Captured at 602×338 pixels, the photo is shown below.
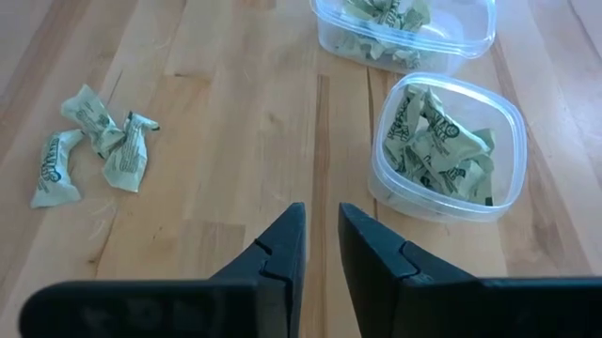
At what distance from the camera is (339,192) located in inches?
8.63

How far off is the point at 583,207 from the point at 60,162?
37.2 cm

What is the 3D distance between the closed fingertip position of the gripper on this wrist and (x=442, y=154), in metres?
0.10

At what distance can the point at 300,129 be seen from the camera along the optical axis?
240 mm

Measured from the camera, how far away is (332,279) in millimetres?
193

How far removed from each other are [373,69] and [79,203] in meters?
0.25

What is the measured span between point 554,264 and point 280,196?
0.623 ft

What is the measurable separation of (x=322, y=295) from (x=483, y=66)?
247 mm

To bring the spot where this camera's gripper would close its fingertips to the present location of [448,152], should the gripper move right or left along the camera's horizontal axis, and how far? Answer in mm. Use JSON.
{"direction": "right", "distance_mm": 75}

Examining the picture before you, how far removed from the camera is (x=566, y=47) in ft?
0.96

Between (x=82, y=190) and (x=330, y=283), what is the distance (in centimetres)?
17.9

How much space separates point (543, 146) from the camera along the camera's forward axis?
0.799 feet

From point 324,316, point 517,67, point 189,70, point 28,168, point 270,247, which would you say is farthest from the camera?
point 517,67

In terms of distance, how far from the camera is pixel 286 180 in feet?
0.72

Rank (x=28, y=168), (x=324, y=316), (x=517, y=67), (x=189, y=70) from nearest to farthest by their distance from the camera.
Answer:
(x=324, y=316), (x=28, y=168), (x=189, y=70), (x=517, y=67)

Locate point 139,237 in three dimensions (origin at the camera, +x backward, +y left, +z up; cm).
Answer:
(-19.9, 10.4, -4.5)

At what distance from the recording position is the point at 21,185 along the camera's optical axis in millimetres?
209

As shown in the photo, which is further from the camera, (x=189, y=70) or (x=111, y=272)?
(x=189, y=70)

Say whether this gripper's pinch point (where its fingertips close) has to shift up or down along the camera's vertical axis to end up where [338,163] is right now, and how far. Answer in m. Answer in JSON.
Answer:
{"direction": "up", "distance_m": 0.021}

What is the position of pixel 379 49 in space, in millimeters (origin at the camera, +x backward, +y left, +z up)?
(-246, -64, 95)

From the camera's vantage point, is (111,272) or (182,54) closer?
(111,272)

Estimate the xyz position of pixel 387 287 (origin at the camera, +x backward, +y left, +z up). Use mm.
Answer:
(-68, -19, -27)

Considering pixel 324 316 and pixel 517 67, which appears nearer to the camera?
pixel 324 316

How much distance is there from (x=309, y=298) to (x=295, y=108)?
0.464 ft

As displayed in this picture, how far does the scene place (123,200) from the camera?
208mm

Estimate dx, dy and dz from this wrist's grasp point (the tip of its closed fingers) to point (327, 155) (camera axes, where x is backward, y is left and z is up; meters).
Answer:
(-0.122, -0.010, 0.027)

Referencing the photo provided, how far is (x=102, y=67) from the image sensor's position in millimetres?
256
